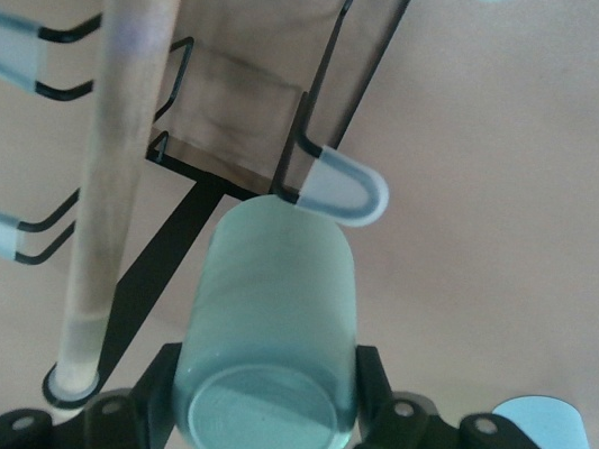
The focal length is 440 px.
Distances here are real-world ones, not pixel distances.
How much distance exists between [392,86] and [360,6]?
4.8cm

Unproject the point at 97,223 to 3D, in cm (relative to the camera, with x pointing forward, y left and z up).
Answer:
(11.1, 5.2, 0.0)

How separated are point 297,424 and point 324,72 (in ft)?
0.61

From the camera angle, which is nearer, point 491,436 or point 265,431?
point 491,436

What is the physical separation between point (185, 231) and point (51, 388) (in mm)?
108

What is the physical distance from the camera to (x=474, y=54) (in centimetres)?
23.3

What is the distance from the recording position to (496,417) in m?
0.11

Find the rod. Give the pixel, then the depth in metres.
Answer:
(120, 162), 0.100 metres

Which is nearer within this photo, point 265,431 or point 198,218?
point 265,431

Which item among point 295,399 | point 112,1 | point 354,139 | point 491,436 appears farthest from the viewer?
point 354,139

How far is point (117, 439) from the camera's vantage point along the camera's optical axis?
0.338 feet

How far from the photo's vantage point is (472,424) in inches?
4.19

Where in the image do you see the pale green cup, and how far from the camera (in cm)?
(268, 330), 12.9 cm

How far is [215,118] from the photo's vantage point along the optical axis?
27.9 centimetres

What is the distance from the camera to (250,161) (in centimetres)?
29.2

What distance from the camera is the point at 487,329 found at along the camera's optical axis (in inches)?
13.34

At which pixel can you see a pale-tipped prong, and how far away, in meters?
(335,188), 0.122 meters

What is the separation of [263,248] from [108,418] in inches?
2.96

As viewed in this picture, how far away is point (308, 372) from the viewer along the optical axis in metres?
0.12

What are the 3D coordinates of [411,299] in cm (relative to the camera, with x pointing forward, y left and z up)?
(33.4, -8.6, -5.7)
